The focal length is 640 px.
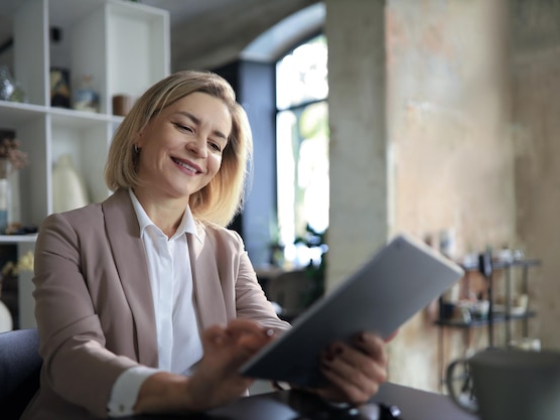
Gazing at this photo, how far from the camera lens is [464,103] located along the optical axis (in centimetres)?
404

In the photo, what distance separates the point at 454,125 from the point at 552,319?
4.63 feet

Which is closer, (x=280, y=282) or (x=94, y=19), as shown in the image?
(x=94, y=19)

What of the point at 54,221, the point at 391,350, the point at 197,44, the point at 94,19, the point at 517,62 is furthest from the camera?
the point at 197,44

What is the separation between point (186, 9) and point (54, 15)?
3.20 m

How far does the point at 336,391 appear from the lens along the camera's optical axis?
94 centimetres

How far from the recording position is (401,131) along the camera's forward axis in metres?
3.62

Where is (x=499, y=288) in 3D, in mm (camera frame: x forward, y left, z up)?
(4267, -1458, -523)

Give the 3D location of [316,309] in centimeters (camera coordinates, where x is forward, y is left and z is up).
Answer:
(73, -4, -11)

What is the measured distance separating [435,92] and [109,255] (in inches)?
119

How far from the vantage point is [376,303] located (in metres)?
0.83

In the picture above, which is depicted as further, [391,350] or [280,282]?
[280,282]

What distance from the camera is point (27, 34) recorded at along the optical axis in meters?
2.73

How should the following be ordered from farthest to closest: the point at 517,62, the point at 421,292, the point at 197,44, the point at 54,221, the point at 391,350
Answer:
the point at 197,44 → the point at 517,62 → the point at 391,350 → the point at 54,221 → the point at 421,292

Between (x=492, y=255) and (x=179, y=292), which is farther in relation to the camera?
(x=492, y=255)

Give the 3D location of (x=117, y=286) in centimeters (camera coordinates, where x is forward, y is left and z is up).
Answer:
(118, 30, -14)

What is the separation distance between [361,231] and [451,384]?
2890mm

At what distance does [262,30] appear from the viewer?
231 inches

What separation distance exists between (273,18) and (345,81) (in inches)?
90.1

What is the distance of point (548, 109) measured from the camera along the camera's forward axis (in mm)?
4171

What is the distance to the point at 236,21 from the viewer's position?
19.9 feet

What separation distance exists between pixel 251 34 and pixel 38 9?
352cm

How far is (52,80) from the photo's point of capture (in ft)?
9.12
